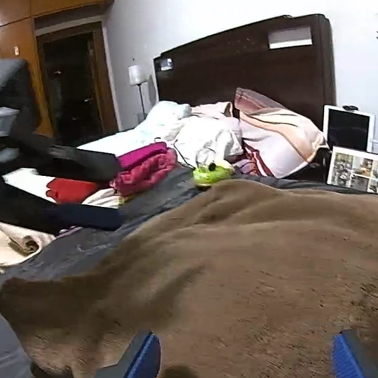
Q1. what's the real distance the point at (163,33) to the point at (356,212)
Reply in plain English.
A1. About 2.50 meters, straight-line.

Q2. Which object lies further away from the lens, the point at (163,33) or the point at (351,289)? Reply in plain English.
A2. I'd go with the point at (163,33).

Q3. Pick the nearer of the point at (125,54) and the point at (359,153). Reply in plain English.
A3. It looks like the point at (359,153) is nearer.

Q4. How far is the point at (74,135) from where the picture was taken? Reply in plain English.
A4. Maybe 4.00 meters.

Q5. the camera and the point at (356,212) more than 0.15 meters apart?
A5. Yes

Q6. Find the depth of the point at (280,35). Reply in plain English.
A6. Around 1.29 meters.

